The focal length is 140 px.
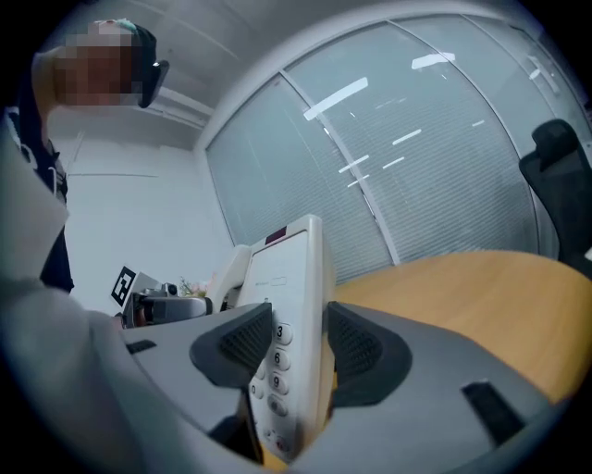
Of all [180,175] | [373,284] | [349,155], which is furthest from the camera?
[180,175]

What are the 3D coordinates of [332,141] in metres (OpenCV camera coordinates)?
(0.197, -0.541, 0.708)

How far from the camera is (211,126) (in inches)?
45.06

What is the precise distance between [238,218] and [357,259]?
0.951 m

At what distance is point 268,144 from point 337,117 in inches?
19.71

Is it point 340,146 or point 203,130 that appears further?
point 203,130

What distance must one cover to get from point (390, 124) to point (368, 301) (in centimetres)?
87.8

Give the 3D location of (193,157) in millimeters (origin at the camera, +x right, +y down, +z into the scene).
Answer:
(-1256, -927, 1324)

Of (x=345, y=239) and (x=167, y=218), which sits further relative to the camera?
(x=167, y=218)

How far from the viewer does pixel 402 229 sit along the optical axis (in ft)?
2.022

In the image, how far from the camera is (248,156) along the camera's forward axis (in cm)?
98.6

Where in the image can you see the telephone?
[297,277]

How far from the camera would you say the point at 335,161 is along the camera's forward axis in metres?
0.724

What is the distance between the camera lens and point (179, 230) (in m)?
0.994

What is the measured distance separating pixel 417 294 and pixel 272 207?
0.905 m

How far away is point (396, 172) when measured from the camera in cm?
59.1

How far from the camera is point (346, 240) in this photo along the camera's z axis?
0.761m

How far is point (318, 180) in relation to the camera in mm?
784
